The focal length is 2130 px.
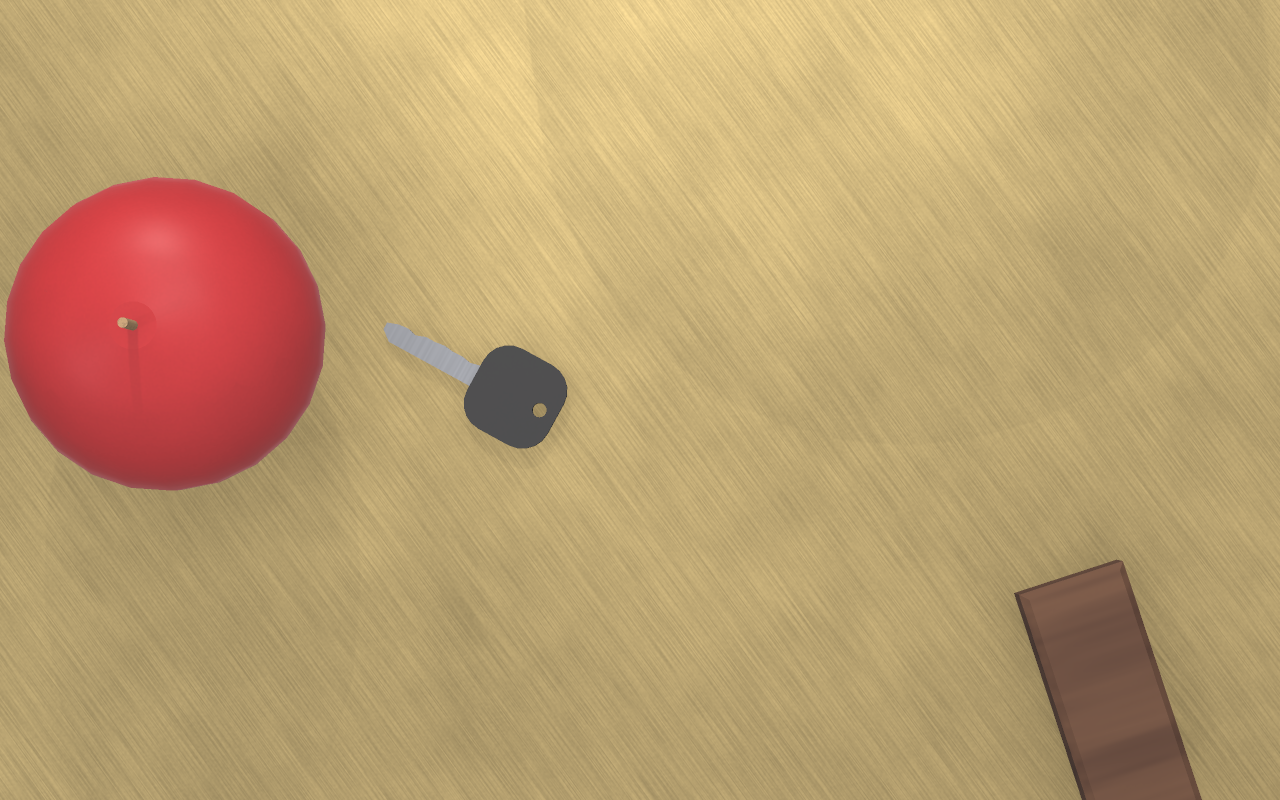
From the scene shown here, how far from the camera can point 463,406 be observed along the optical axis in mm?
595

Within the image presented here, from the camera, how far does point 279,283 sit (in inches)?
21.17

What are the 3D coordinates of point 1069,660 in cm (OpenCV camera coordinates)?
(11.7, 7.1, 58.1)

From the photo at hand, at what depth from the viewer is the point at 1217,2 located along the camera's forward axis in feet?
1.963

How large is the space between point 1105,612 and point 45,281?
0.293 m

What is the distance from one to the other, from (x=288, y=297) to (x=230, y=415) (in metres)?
0.034

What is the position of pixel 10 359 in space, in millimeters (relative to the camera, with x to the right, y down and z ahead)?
(-160, -10, 541)

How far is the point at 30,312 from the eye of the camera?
52.9cm

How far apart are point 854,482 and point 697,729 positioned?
0.081 m

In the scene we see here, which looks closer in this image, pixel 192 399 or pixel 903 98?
pixel 192 399

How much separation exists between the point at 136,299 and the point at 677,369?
0.505 feet

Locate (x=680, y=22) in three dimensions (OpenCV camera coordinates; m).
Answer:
(0.011, -0.106, 0.598)

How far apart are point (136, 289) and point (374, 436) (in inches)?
3.78

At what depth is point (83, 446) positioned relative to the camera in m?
0.534

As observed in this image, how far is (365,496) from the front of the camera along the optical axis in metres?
0.595

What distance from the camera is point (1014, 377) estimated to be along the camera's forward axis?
59.5 centimetres

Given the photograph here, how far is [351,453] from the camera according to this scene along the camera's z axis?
595mm

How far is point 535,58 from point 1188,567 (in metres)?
0.231

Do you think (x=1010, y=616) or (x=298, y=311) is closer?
(x=298, y=311)

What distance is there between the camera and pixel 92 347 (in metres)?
0.522
